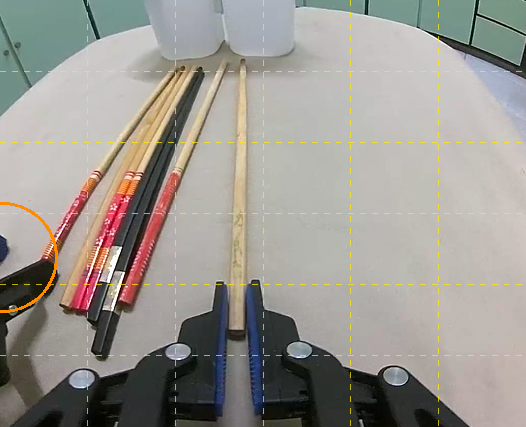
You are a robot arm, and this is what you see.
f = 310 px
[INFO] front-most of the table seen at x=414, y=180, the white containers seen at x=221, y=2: The table.
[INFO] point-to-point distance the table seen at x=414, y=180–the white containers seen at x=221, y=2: 225 mm.
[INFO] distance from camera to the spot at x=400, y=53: 265 mm.
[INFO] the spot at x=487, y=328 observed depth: 101 mm.
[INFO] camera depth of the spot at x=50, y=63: 1059 mm.
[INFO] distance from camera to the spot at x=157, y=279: 129 mm.
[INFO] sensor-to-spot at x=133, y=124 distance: 207 mm.
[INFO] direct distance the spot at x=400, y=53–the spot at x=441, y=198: 200 mm.
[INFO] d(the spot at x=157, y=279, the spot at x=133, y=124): 132 mm.
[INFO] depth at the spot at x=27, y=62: 957 mm.
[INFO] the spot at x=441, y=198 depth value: 147 mm.
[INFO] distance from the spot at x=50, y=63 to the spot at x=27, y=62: 120 mm.
